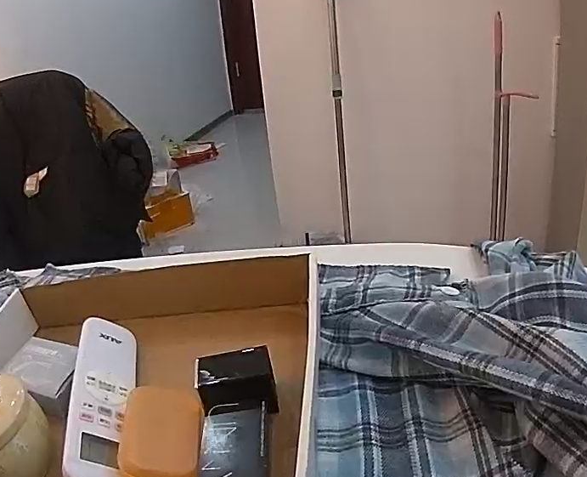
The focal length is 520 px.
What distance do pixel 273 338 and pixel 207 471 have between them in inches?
4.76

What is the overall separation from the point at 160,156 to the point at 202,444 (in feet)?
10.30

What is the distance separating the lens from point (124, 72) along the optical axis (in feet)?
9.84

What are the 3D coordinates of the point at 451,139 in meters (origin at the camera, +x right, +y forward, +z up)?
(0.488, 1.590, 0.328)

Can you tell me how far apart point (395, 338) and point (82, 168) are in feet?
4.52

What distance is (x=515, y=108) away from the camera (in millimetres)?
1490

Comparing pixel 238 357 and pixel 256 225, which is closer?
pixel 238 357

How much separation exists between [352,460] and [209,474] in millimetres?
71

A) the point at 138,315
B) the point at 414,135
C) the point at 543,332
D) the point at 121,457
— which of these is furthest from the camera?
the point at 414,135

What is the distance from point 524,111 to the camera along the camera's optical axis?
1481 millimetres

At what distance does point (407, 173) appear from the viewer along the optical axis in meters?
1.68

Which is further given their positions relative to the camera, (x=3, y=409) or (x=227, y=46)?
(x=227, y=46)

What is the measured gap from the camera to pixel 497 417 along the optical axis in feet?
0.81

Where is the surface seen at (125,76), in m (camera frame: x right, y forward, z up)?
(-1.043, 3.011, 1.027)

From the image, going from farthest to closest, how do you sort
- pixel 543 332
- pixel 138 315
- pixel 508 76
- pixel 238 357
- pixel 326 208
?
1. pixel 326 208
2. pixel 508 76
3. pixel 138 315
4. pixel 238 357
5. pixel 543 332

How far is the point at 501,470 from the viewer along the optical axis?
214 mm

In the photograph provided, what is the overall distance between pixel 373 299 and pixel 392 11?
54.55 inches

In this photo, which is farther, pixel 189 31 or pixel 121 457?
pixel 189 31

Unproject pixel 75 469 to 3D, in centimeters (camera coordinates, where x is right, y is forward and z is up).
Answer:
(-10.9, 21.8, -10.4)

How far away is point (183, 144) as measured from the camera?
357.9 centimetres

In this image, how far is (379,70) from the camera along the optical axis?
1.57 m

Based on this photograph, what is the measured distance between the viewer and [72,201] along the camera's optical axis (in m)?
1.45

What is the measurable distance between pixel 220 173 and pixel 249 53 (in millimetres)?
1708
